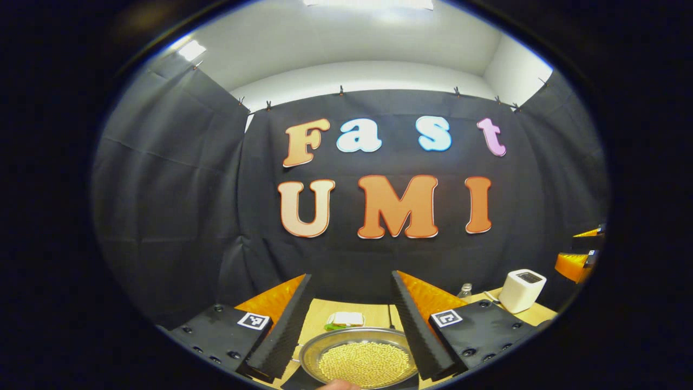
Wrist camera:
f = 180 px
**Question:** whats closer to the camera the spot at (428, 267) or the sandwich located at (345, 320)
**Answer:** the sandwich located at (345, 320)

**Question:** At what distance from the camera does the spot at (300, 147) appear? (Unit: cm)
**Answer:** 89.9 centimetres

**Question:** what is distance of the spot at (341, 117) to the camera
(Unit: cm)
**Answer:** 88.8 centimetres

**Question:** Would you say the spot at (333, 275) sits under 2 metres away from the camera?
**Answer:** yes

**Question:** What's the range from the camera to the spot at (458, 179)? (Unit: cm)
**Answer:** 66.4 centimetres

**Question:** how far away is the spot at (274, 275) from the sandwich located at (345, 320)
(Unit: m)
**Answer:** 0.567 metres

